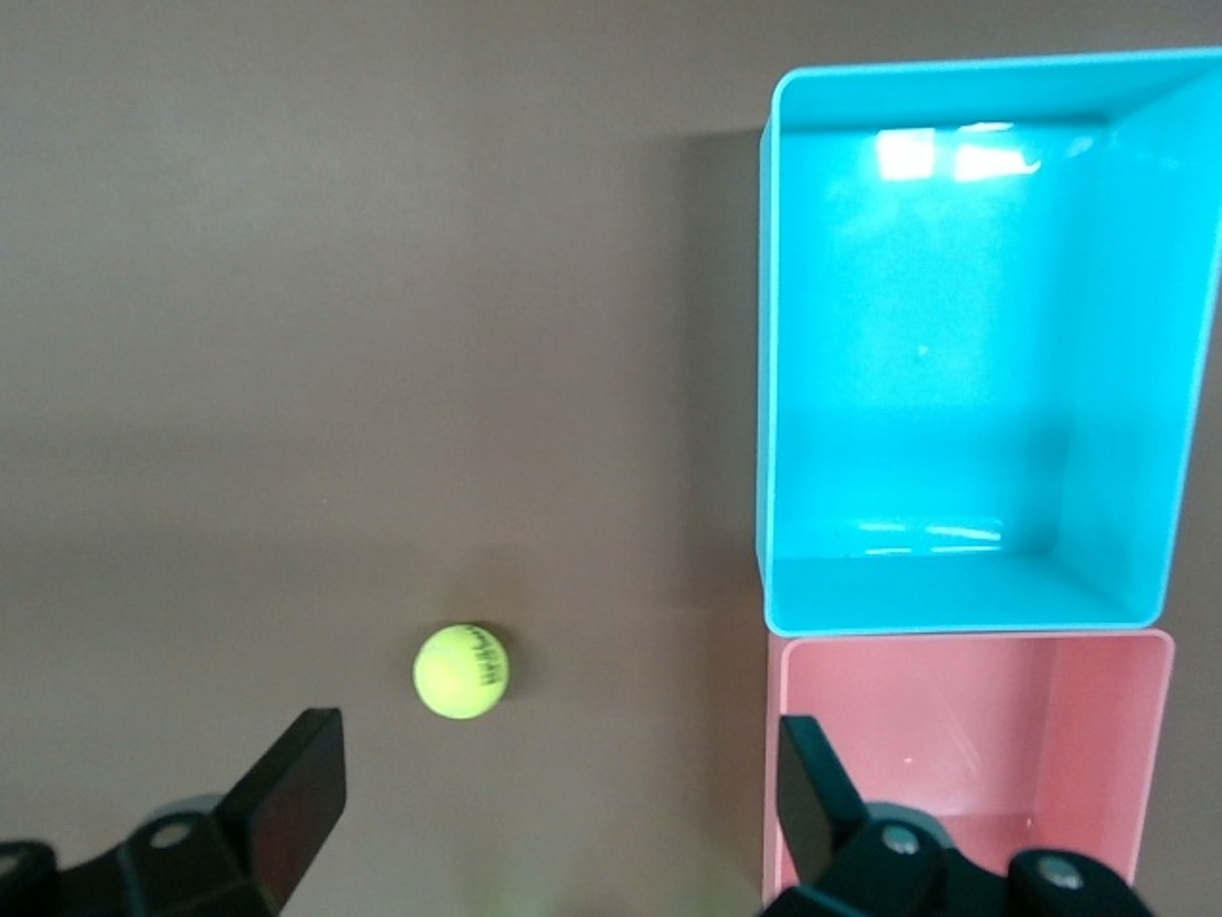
Input: A person stands in front of the camera, facing it. Which of their hands, right or left, is nearer to the pink bin @ x=1020, y=736?
a: right
b: left
Output: b
Input: If the image were cropped to keep only x >= width / 2, would the blue bin @ x=990, y=230 be cut out?
a: yes
b: no
Output: b
